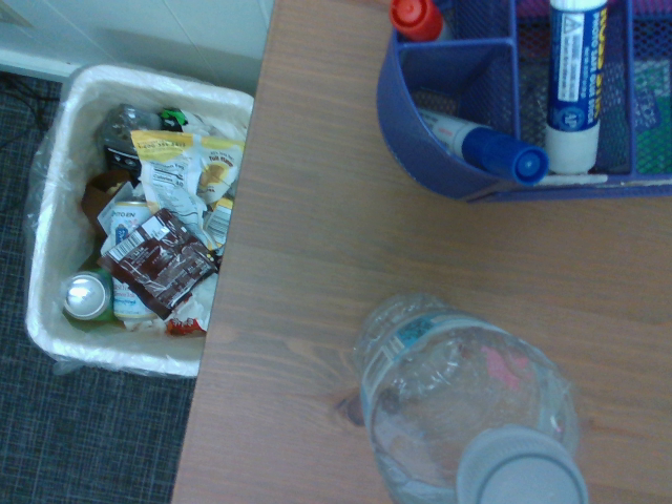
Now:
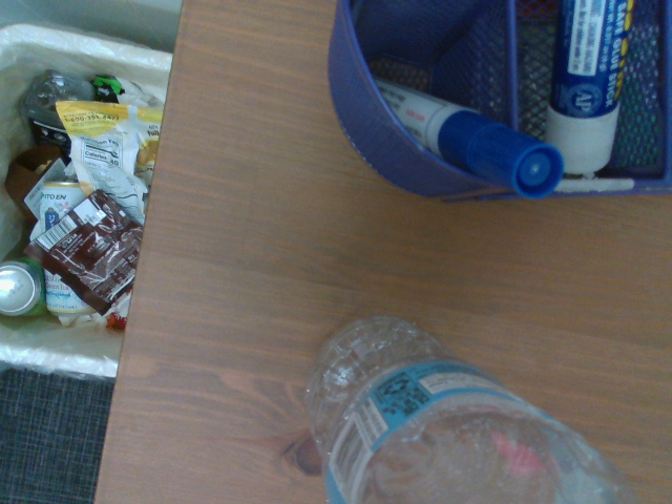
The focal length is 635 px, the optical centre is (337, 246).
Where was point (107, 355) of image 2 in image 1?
[169, 354]
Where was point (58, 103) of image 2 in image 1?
[133, 132]
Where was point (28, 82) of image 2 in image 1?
[104, 114]
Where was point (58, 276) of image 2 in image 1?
[126, 285]
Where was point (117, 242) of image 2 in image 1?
[178, 254]
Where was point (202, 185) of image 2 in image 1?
[275, 190]
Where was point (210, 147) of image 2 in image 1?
[282, 160]
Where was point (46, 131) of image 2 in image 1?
[118, 157]
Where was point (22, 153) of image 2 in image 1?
[96, 177]
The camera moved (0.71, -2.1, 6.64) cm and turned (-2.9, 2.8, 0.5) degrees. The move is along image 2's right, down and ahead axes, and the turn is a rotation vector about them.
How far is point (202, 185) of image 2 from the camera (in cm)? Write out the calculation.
Same point in image 1: (275, 190)
Lens distortion: small
Corrected for the turn = (275, 190) rotated by (2.9, -2.8, -0.5) degrees = (242, 158)
Shift in x = 242 - 202 = 40 px
Pixels from centre = 242 - 337 = -95 px
Depth = (focal length * move right - pixels from centre * move ahead) / shift = (635 * 0.71 - (-95) * 6.64) / 40 = (450.85 - (-630.8)) / 40 = 1081.65 / 40 = 27.0 cm
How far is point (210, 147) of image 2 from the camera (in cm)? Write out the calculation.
Same point in image 1: (282, 160)
Lens distortion: small
Corrected for the turn = (282, 160) rotated by (2.9, -2.8, -0.5) degrees = (249, 127)
Shift in x = 249 - 210 = 39 px
Pixels from centre = 249 - 337 = -88 px
Depth = (focal length * move right - pixels from centre * move ahead) / shift = (635 * 0.71 - (-88) * 6.64) / 39 = (450.85 - (-584.32)) / 39 = 1035.17 / 39 = 26.5 cm
